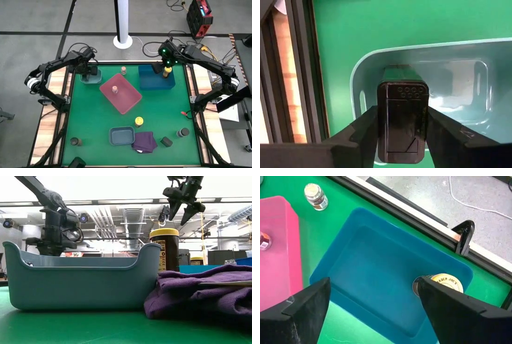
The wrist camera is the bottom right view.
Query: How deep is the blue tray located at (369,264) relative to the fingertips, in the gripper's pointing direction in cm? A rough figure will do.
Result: 23
